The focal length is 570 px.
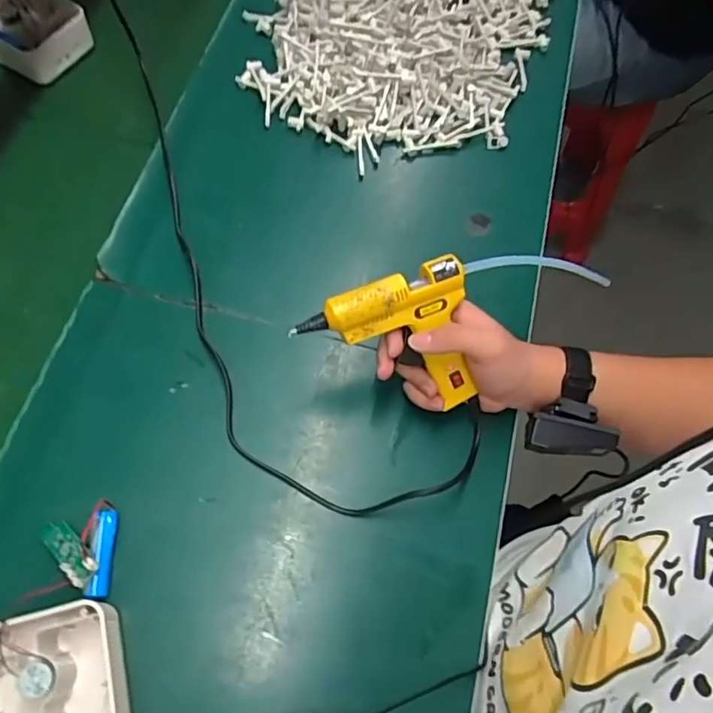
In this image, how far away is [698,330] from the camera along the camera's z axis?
1.628 meters

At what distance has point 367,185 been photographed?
661 mm

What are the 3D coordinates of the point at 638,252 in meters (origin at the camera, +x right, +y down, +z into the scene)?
(0.774, -0.279, 1.622)

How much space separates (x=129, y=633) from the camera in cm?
42.3

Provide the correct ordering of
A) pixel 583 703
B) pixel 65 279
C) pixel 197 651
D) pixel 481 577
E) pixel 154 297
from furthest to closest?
1. pixel 65 279
2. pixel 154 297
3. pixel 481 577
4. pixel 197 651
5. pixel 583 703

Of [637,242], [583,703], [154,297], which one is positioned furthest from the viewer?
[637,242]

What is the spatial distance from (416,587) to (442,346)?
0.665 feet

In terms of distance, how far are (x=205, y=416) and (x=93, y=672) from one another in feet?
0.736

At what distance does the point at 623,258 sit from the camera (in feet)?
5.331

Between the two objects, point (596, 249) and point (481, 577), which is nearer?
point (481, 577)

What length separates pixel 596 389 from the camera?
19.08 inches

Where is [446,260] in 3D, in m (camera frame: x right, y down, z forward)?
(0.073, -0.077, 0.473)

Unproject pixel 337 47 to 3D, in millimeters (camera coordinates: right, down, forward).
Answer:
(-24, -366, 714)

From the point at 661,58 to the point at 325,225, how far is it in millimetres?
808

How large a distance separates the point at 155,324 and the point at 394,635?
0.364m

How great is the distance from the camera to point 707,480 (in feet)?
1.061

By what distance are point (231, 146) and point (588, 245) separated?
114.1cm

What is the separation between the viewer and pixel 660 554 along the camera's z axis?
0.314m

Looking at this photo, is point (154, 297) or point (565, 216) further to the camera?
point (565, 216)

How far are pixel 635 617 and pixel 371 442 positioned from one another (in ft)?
0.851

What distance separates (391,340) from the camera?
0.477 meters

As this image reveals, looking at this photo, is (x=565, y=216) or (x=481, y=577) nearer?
(x=481, y=577)

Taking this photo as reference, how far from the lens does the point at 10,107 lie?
28.91 inches
